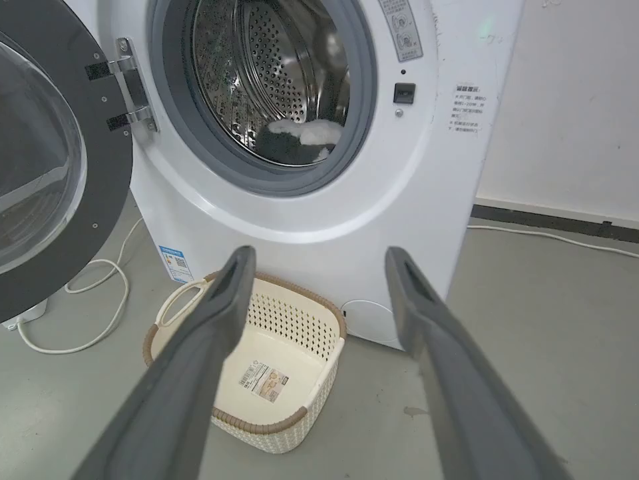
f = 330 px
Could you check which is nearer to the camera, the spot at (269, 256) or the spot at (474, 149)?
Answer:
the spot at (474, 149)
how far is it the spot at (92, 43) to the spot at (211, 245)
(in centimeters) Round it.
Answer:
roughly 37 cm
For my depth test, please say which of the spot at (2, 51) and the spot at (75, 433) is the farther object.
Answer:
the spot at (75, 433)
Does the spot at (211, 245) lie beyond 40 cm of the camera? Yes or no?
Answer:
yes
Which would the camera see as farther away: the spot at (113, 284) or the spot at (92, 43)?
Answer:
the spot at (113, 284)
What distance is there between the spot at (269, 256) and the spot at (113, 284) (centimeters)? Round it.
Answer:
roughly 52 cm
